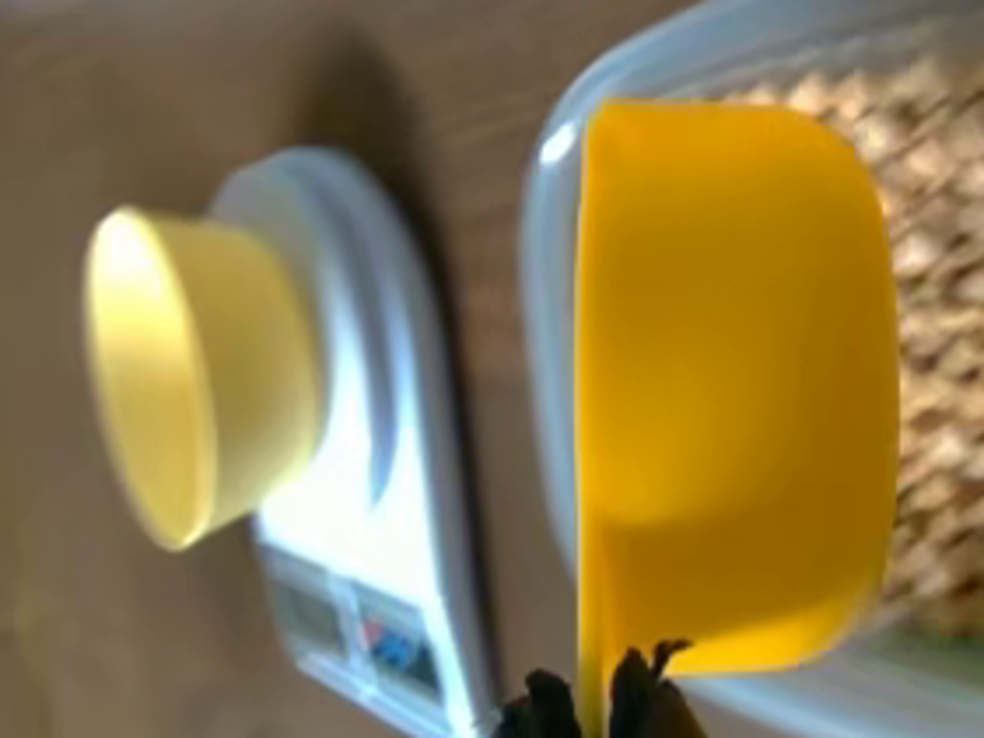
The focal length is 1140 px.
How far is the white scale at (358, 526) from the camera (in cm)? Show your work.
Real size ≈ 22.4 cm
Edge pixels: (310, 147), (391, 722)
Size in the image = √((391 − 310)² + (722 − 147)²) = 581 px
Distance = focal length × real size / size in the image = 1140 × 22.4 / 581 = 44.0 cm
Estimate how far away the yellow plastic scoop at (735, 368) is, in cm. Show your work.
Real size ≈ 5.6 cm
Edge pixels: (735, 106), (735, 669)
Size in the image = 669 − 106 = 563 px
Distance = focal length × real size / size in the image = 1140 × 5.6 / 563 = 11.3 cm
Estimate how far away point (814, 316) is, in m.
0.109
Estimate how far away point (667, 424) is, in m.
0.105
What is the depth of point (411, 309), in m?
0.379
